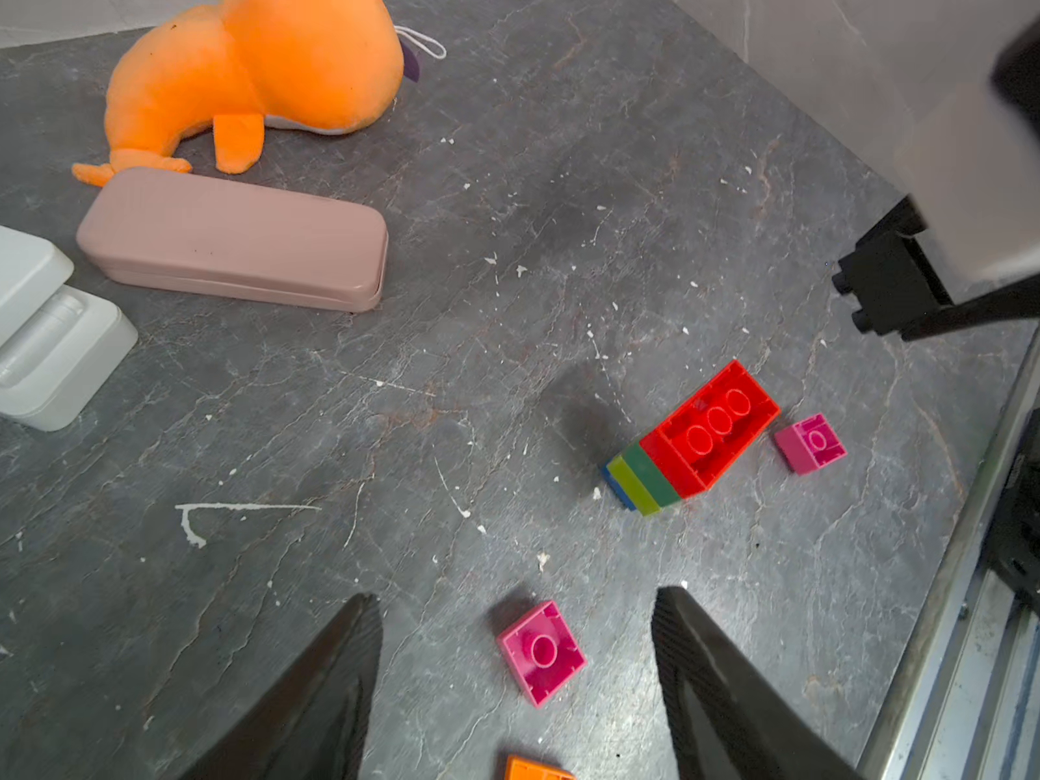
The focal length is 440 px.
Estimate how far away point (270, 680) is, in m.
0.200
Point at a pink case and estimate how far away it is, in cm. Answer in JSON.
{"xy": [175, 231], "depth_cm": 25.3}
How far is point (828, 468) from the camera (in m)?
0.325
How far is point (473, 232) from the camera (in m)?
0.346
